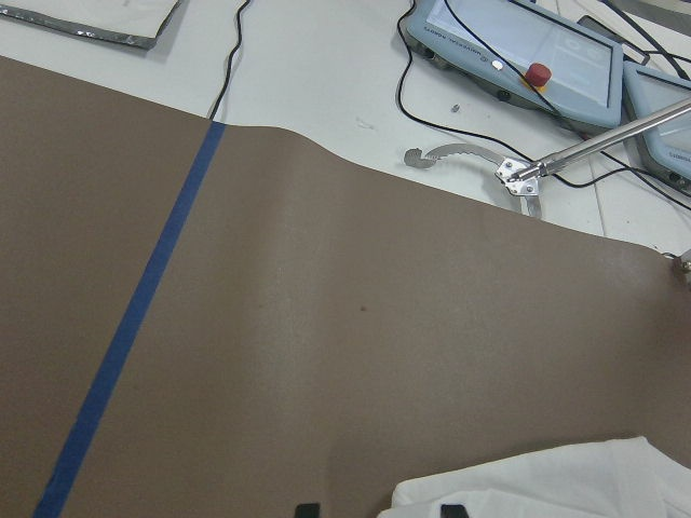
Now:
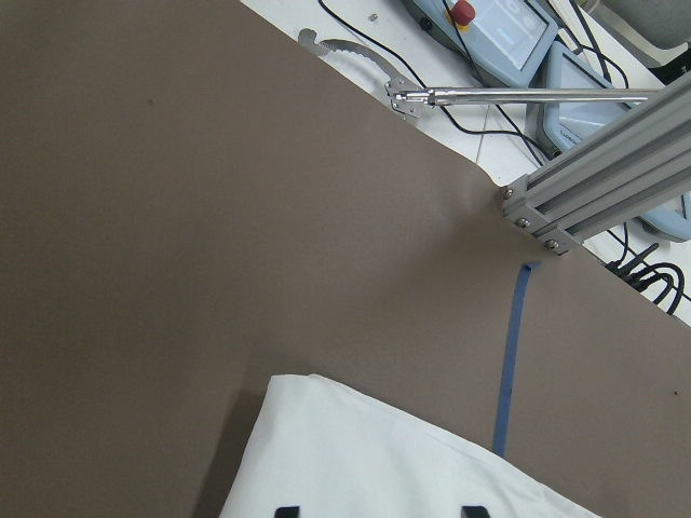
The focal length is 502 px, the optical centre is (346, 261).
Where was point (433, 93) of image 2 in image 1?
[542, 165]
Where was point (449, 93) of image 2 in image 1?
[557, 159]
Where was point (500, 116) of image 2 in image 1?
[603, 157]
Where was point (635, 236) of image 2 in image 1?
out of view
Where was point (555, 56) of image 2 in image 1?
[630, 77]
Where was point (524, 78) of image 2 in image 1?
[613, 113]
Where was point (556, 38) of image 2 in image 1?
[624, 58]
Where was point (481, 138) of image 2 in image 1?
[594, 188]
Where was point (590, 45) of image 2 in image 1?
[653, 49]
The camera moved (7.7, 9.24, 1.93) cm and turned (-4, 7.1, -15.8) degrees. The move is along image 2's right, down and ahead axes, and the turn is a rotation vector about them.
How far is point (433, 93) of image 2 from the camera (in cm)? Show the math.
Same point in image 1: (542, 165)
Lens distortion: small
Without the rotation = (542, 165) rotated by (4, -7.1, 15.8) degrees = (498, 181)
Parallax in y = 181 − 93 = 88 px
Pixels from centre = 181 − 261 = -80 px
Depth = (focal length × move down − pixels from centre × move ahead) ÷ parallax = (502 × 9.24 − (-80) × 1.93) ÷ 88 = (4638.48 − (-154.4)) ÷ 88 = 4792.88 ÷ 88 = 54.5 cm
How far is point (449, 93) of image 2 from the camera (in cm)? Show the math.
Same point in image 1: (557, 159)
Lens distortion: small
Without the rotation = (557, 159) rotated by (4, -7.1, 15.8) degrees = (513, 179)
Parallax in y = 179 − 93 = 86 px
Pixels from centre = 179 − 261 = -82 px
Depth = (focal length × move down − pixels from centre × move ahead) ÷ parallax = (502 × 9.24 − (-82) × 1.93) ÷ 86 = (4638.48 − (-158.26)) ÷ 86 = 4796.74 ÷ 86 = 55.8 cm
